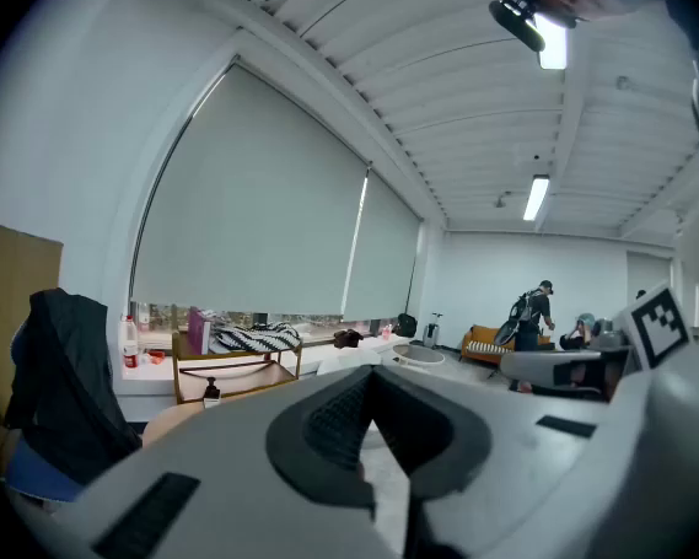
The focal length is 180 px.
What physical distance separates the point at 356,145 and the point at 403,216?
4.531 ft

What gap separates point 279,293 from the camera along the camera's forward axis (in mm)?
1443

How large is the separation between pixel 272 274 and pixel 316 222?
1.988ft

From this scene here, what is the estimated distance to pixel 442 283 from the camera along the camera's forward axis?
3.788 meters

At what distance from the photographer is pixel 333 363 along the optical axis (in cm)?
149.8

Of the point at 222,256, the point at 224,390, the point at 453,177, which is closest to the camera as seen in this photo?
the point at 224,390

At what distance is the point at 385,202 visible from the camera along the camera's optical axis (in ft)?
7.794

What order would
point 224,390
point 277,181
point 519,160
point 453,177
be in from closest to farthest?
point 224,390
point 277,181
point 519,160
point 453,177

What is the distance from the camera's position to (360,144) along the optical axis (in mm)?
1778

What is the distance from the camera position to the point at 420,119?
4.907 ft

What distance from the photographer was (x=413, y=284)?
3.284 metres

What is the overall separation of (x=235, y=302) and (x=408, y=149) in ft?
8.356

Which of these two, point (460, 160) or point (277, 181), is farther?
point (460, 160)

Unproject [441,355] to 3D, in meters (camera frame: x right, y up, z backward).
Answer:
(1.051, -0.896, -1.897)

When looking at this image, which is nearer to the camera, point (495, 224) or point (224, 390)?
point (224, 390)

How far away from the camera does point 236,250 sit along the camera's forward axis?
116.7 cm

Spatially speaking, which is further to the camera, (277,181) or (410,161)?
(410,161)

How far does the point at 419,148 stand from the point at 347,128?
0.987 meters

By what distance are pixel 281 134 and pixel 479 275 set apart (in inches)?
158.40

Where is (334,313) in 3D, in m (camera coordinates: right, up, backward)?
(-0.155, -0.359, -1.909)

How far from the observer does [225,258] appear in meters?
1.120

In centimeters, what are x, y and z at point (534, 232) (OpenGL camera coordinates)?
(361.6, 90.9, -253.3)

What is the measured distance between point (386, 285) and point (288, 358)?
166.1 cm
